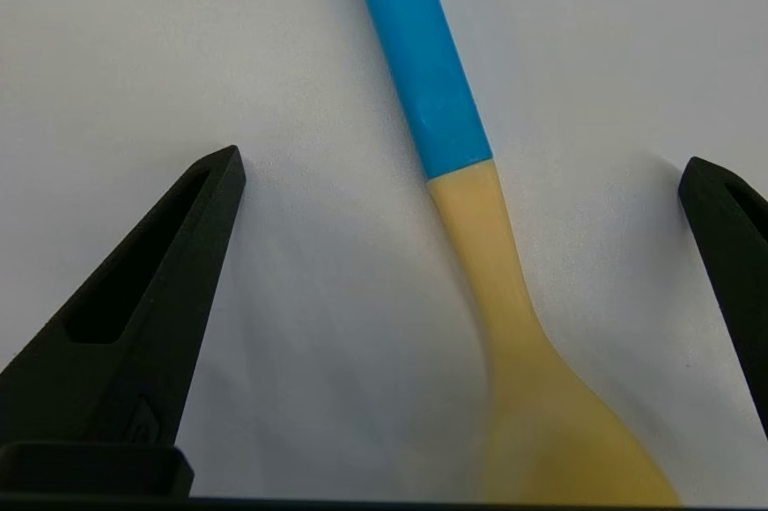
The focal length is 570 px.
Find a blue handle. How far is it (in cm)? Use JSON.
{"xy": [428, 83], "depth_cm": 12.4}
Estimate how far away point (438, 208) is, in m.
0.131
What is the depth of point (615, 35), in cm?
14.4
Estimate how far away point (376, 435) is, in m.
0.126
